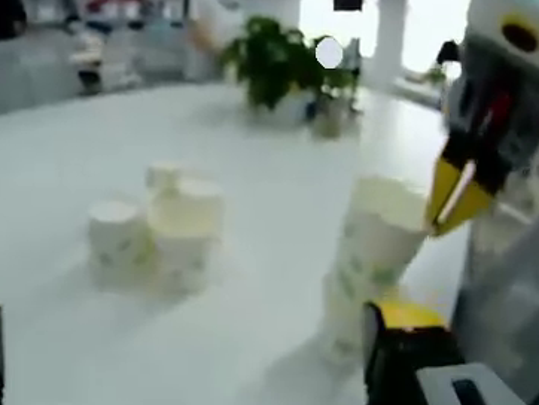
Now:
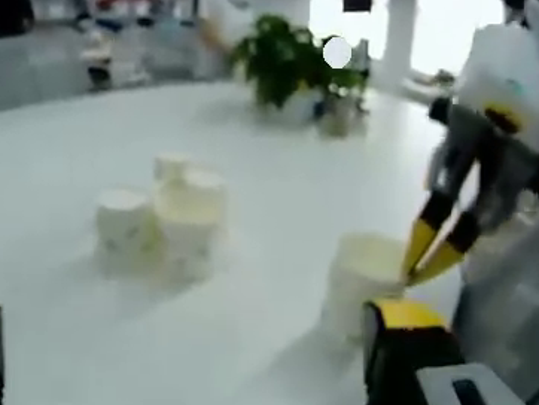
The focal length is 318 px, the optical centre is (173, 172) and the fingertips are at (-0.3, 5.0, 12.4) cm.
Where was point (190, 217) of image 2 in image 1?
[184, 229]
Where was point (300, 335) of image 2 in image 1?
[297, 344]
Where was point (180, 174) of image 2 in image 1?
[173, 183]
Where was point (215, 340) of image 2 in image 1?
[212, 352]
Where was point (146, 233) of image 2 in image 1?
[139, 245]
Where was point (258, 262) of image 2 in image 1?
[253, 272]
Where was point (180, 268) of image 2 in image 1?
[176, 280]
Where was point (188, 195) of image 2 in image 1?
[181, 206]
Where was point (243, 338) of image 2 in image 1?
[240, 350]
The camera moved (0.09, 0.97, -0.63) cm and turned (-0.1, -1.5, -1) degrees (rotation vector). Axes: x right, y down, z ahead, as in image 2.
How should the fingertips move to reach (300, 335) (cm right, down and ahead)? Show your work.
Same point in image 1: (297, 344)
Lens distortion: too large to triangulate
Depth by eye ≈ 25.6 cm
Right of the camera ≈ 12.0 cm
Down from the camera ≈ 15.5 cm
Offset = (right, down, depth) − fingertips = (12.0, 15.5, 25.6) − (-0.3, 5.0, 12.4) = (12.3, 10.5, 13.2) cm
Is that point where the fingertips would close? no
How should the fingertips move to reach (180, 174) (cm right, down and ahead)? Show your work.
Same point in image 1: (173, 183)
Lens distortion: small
Without the rotation = (173, 183) rotated by (0.1, 1.5, 1) degrees = (181, 183)
Shift in y = 183 − 174 = 9 px, too small to triangulate
Depth by eye ≈ 38.5 cm
Right of the camera = (x − centre x) × depth ÷ focal length = (180 − 173) × 38.5 ÷ 318 = 0.8 cm
Down from the camera = (y − centre y) × depth ÷ focal length = (174 − 172) × 38.5 ÷ 318 = 0.2 cm
Offset = (right, down, depth) − fingertips = (0.8, 0.2, 38.5) − (-0.3, 5.0, 12.4) = (1.1, -4.8, 26.1) cm
Is that point where the fingertips would close? no
